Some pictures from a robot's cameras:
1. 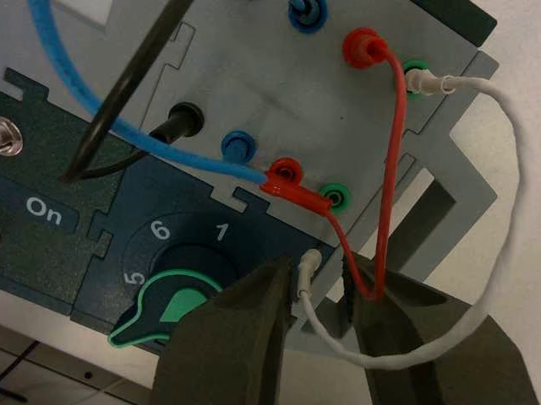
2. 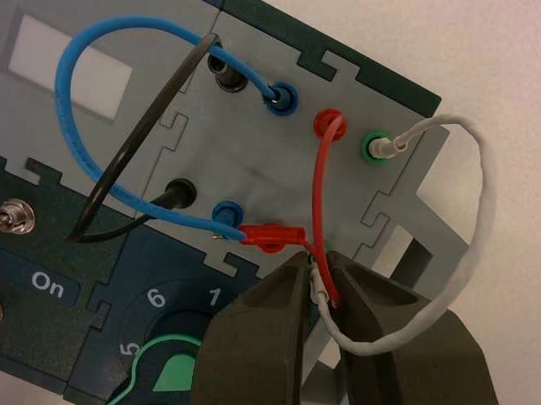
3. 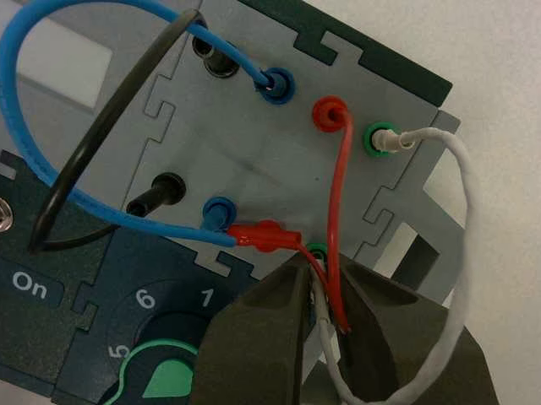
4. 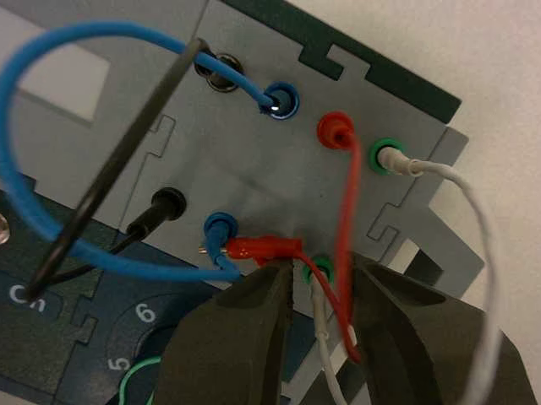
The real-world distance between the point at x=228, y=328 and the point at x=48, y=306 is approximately 130 mm.
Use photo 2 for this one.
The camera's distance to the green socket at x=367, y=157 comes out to 153 mm.
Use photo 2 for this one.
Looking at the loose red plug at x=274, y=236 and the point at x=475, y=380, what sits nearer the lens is the point at x=475, y=380.
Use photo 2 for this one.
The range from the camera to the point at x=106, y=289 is 179 mm.
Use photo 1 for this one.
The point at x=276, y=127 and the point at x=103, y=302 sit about 128 mm from each other.
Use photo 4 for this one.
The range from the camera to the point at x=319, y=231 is 148 mm.
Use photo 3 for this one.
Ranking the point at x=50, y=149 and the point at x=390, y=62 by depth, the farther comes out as the point at x=50, y=149.
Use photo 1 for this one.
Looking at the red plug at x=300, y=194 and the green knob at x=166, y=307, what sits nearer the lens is the red plug.
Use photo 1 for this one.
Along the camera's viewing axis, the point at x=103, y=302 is 190 mm out.
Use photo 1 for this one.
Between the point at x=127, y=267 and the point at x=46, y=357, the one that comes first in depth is the point at x=127, y=267.
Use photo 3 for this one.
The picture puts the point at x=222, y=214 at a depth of 149 mm.
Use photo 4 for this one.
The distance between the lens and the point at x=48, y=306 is 169 mm.
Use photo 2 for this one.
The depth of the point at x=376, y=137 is 151 mm.
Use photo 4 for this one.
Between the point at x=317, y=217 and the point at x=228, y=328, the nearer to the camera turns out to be the point at x=228, y=328.
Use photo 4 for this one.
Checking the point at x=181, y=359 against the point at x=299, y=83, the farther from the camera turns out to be the point at x=299, y=83.
